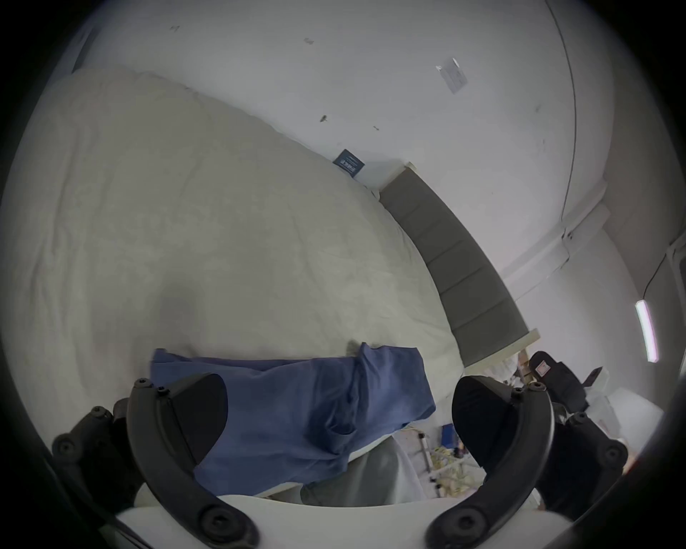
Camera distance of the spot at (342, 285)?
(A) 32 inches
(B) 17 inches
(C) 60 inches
(B)

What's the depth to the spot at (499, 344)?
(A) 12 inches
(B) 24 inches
(B)

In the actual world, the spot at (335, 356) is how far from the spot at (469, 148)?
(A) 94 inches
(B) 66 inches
(B)

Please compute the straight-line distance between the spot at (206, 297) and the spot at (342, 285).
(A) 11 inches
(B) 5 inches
(A)

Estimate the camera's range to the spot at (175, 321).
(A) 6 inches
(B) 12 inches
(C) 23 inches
(A)

